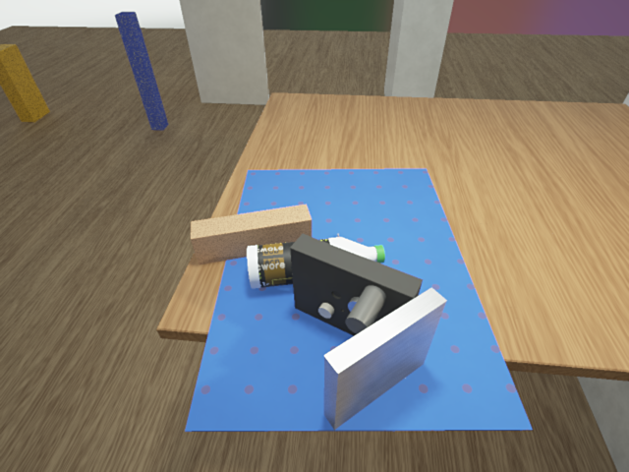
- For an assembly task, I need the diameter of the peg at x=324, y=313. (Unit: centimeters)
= 2.0
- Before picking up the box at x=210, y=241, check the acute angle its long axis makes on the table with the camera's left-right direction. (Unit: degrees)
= 13
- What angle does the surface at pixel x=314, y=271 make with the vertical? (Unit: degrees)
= 0
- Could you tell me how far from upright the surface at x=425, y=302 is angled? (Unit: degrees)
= 90
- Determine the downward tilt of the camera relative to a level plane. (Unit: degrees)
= 42
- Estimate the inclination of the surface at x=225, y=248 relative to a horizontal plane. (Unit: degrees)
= 90
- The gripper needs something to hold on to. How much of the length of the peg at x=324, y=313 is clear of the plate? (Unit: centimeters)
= 1.0
